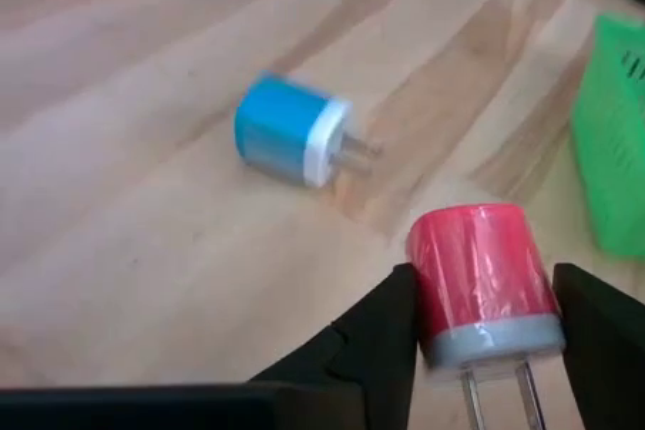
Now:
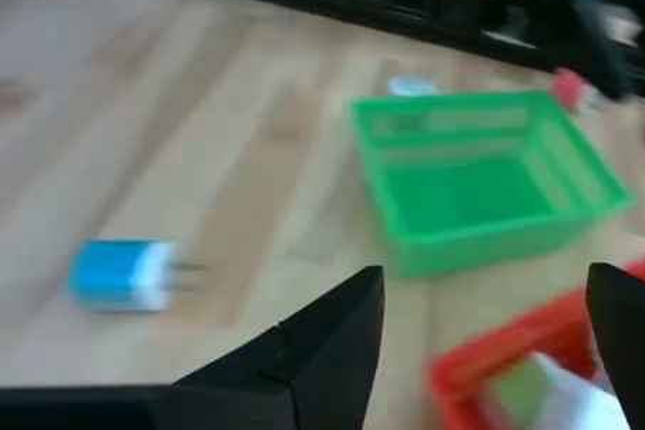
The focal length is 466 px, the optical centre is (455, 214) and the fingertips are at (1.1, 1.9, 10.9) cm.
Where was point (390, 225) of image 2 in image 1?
[644, 163]
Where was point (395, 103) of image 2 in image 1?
out of view
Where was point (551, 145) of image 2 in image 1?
out of view
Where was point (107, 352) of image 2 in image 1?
[245, 220]
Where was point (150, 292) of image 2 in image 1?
[321, 158]
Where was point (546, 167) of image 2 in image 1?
out of view
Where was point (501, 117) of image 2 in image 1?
out of view
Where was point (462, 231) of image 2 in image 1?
out of view
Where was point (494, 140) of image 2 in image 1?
out of view
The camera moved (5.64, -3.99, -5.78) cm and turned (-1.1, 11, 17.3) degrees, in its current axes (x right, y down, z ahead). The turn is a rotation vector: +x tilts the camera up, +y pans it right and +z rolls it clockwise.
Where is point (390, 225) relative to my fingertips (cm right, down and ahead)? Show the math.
In image 1: (644, 163)
Lens distortion: small
Without the rotation = (644, 163) rotated by (1.1, -11, -17.3) degrees = (525, 119)
Shift in x = 525 − 390 = 135 px
Pixels from centre = 525 − 455 = 70 px
Depth = (focal length × move right − pixels from centre × move ahead) ÷ shift = (466 × 5.64 − 70 × (-5.78)) ÷ 135 = (2628.24 − (-404.6)) ÷ 135 = 3032.84 ÷ 135 = 22.5 cm
Right of the camera = (x − centre x) × depth ÷ focal length = (390 − 455) × 22.5 ÷ 466 = -3.1 cm
Down from the camera = (y − centre y) × depth ÷ focal length = (225 − 214) × 22.5 ÷ 466 = 0.5 cm
From the fingertips = (right, down, depth) − fingertips = (-3.1, 0.5, 22.5) − (1.1, 1.9, 10.9) = (-4.2, -1.4, 11.6) cm
Would closing now pinch that exact spot? no
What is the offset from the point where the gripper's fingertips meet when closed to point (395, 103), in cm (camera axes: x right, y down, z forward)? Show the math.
In image 1: out of view, so can't triangulate
Estimated depth ≈ 29.3 cm
Right of the camera = (x − centre x) × depth ÷ focal length = (395 − 455) × 29.3 ÷ 466 = -3.8 cm
Down from the camera = (y − centre y) × depth ÷ focal length = (103 − 214) × 29.3 ÷ 466 = -7.0 cm
From the fingertips = (right, down, depth) − fingertips = (-3.8, -7.0, 29.3) − (1.1, 1.9, 10.9) = (-4.9, -8.9, 18.4) cm
Would closing now pinch that exact spot? no
